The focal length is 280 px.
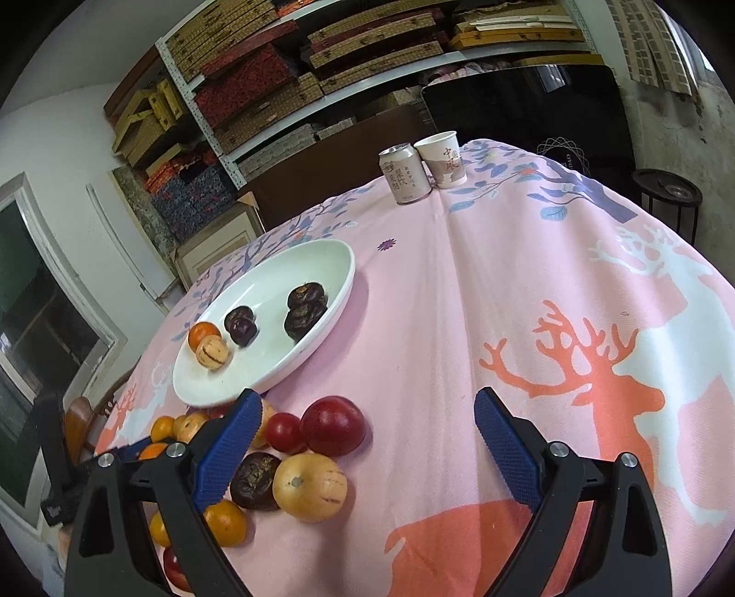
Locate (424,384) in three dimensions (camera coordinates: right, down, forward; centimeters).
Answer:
(3.5, 4.5, 17.4)

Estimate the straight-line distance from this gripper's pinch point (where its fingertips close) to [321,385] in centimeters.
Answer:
9.8

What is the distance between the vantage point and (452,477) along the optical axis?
0.120 m

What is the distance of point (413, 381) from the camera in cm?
18.0

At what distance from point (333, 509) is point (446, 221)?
0.319 metres

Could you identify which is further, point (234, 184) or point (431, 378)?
point (234, 184)

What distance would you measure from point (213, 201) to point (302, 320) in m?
1.425

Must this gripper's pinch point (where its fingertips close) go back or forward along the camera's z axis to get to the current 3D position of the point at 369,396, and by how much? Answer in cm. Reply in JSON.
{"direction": "forward", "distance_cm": 5.9}

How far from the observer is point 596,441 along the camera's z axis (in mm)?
95

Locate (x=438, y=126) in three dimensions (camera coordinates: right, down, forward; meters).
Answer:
(0.261, -0.705, 0.880)

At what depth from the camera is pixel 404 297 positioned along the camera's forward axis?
0.253 m

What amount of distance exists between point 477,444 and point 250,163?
4.625ft

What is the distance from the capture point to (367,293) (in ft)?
0.930

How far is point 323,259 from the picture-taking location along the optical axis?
0.345 m

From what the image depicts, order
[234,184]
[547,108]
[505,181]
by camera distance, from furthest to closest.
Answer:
[234,184]
[547,108]
[505,181]

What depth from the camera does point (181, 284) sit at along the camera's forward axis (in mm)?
1426

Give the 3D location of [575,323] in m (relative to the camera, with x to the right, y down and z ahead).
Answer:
(0.133, 0.006, 0.148)

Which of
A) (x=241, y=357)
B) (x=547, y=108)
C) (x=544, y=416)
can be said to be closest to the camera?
(x=544, y=416)

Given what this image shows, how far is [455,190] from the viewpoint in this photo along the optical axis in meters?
0.389

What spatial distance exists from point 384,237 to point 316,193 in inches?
36.32

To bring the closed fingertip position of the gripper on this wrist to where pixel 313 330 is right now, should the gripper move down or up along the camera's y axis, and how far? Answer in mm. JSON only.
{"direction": "up", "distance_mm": 24}

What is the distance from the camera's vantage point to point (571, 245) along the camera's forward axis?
0.193m

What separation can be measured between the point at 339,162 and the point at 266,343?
3.391 feet

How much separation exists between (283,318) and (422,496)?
23.7 centimetres

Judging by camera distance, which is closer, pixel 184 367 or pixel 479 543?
pixel 479 543

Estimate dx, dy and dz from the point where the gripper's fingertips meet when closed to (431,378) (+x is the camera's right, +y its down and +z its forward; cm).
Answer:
(3.9, 0.5, 4.6)

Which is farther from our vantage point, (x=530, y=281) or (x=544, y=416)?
(x=530, y=281)
